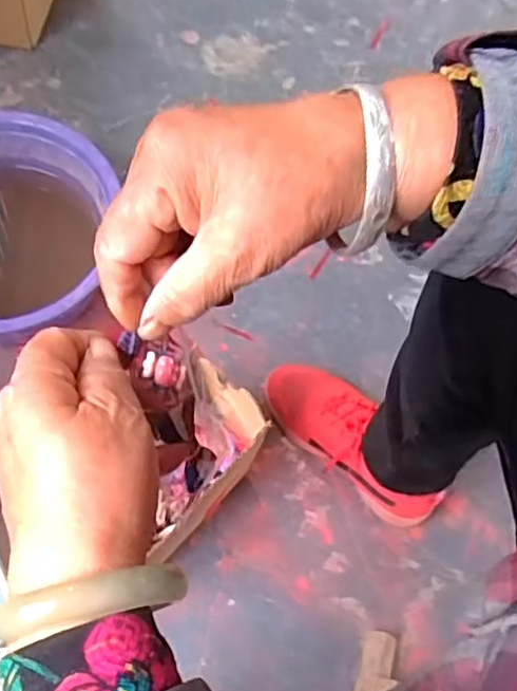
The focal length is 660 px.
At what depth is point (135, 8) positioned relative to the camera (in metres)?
1.107

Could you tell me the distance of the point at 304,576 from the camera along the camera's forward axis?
72.0 centimetres

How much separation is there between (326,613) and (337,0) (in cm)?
93.3

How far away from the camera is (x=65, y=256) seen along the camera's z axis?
879 millimetres

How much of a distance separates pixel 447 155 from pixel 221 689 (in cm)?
58.3

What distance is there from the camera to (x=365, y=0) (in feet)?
3.871

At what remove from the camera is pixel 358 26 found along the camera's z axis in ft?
3.736

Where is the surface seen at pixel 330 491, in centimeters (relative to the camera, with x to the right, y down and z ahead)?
(8.1, 18.0, 77.1)

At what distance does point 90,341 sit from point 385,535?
57.3 cm

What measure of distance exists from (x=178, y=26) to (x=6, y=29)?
253 millimetres

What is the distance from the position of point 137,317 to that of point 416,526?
1.895ft

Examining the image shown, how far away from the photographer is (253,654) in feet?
2.180

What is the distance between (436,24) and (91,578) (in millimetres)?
1168

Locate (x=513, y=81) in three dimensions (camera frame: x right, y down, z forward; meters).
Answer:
(0.088, -0.088, 0.275)

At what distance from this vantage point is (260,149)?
9.84 inches

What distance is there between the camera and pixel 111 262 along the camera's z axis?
26.8 cm

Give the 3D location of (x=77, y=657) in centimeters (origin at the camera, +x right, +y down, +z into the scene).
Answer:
(-5.6, 9.7, 18.3)

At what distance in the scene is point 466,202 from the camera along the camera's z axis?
0.276 metres
